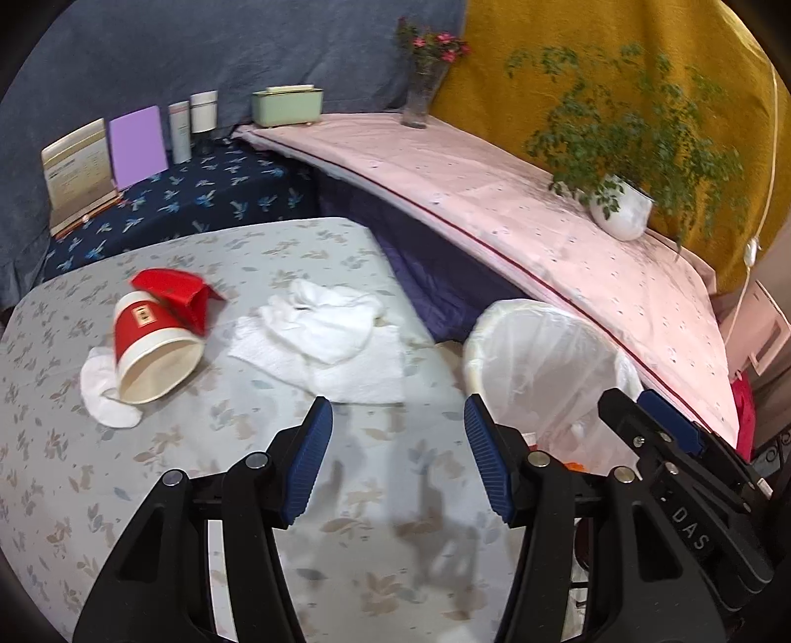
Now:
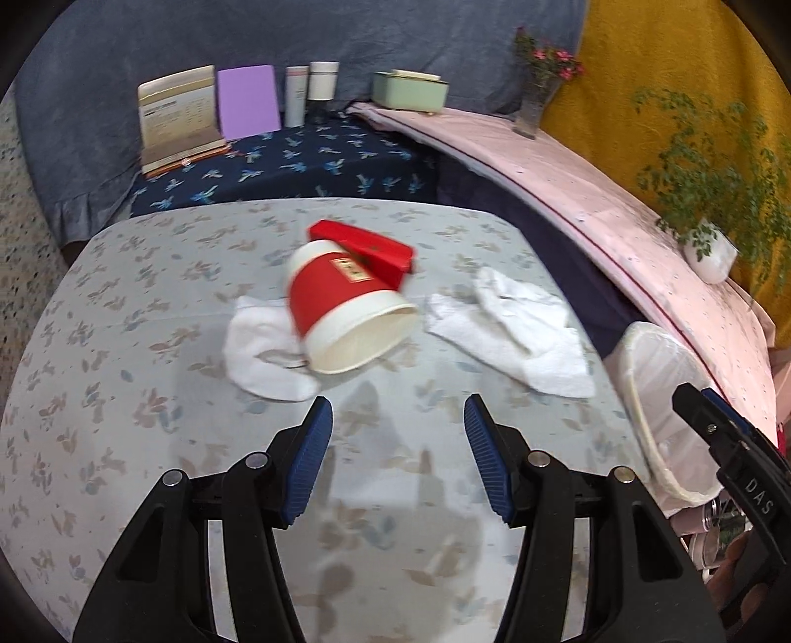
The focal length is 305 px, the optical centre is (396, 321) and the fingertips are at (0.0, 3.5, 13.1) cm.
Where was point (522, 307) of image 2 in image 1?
[314, 316]
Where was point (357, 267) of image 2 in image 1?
[148, 312]
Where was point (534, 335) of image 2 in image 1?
[322, 344]
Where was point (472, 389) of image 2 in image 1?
[262, 405]
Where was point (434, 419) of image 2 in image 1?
[224, 436]
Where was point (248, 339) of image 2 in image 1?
[94, 382]
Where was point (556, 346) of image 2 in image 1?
[364, 349]
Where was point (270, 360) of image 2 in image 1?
[110, 397]
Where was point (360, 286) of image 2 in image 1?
[144, 329]
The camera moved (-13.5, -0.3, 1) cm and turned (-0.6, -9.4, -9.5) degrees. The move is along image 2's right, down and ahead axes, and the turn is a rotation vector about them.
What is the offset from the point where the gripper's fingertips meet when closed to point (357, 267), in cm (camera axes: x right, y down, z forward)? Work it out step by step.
In image 1: (148, 312)
Lens distortion: too large to triangulate
Estimated depth ~ 20.5 cm
Right of the camera = (x - centre x) * depth / focal length = (357 - 396) * 20.5 / 305 = -2.6 cm
Down from the camera = (y - centre y) * depth / focal length = (267 - 321) * 20.5 / 305 = -3.6 cm
From the fingertips = (right, down, depth) - fingertips = (-2.6, -3.6, 20.5) - (0.0, 3.5, 13.1) = (-2.6, -7.1, 7.4) cm
Between the fingers? no
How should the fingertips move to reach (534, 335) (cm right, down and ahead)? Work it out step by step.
In image 1: (322, 344)
Lens distortion: too large to triangulate
Estimated depth ~ 23.9 cm
Right of the camera ~ 11.6 cm
Down from the camera ~ 1.2 cm
From the fingertips = (right, down, depth) - fingertips = (11.6, 1.2, 23.9) - (0.0, 3.5, 13.1) = (11.6, -2.3, 10.8) cm
Between the fingers? no
